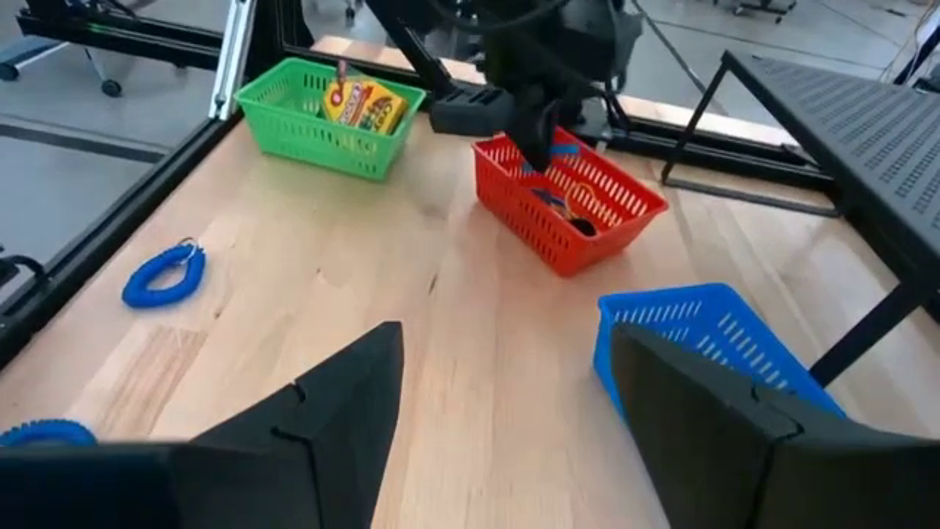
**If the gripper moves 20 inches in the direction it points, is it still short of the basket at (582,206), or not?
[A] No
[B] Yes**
A

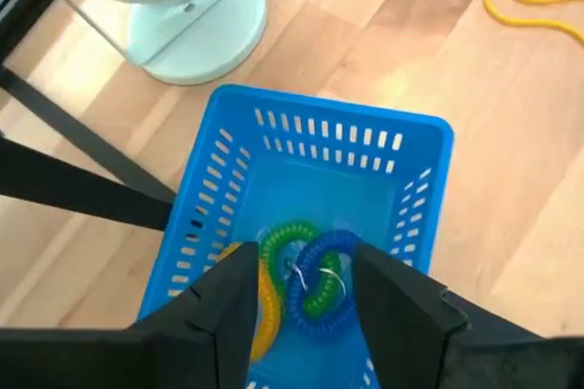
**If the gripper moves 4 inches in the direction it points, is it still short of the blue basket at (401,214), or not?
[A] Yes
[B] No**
B

